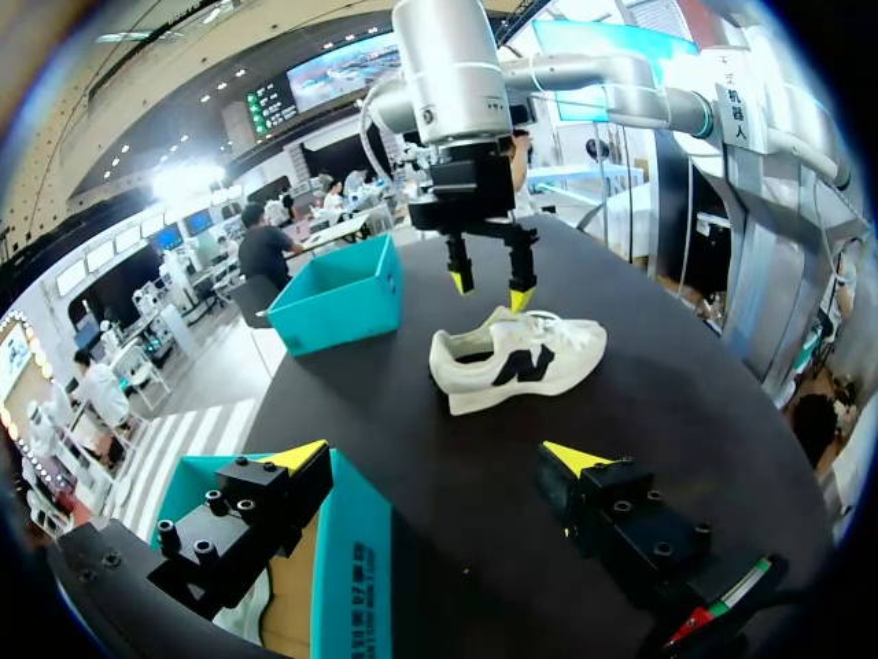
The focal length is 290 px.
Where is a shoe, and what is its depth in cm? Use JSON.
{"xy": [541, 353], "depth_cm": 39.2}
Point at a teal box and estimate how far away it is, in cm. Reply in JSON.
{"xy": [343, 298], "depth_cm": 60.7}
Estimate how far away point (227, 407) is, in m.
1.918
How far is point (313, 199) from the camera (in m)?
4.924
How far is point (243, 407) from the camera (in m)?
1.871
